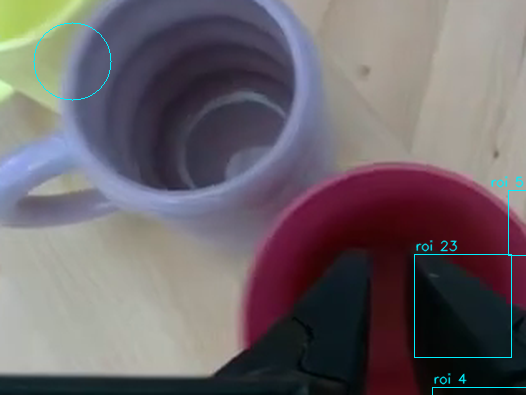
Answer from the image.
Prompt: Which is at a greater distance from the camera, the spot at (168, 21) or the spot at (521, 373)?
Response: The spot at (168, 21)

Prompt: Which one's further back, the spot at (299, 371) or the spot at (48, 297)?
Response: The spot at (48, 297)

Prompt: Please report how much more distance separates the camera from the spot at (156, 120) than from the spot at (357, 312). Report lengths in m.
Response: Approx. 0.164 meters

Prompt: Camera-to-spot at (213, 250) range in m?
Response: Approx. 0.267 meters

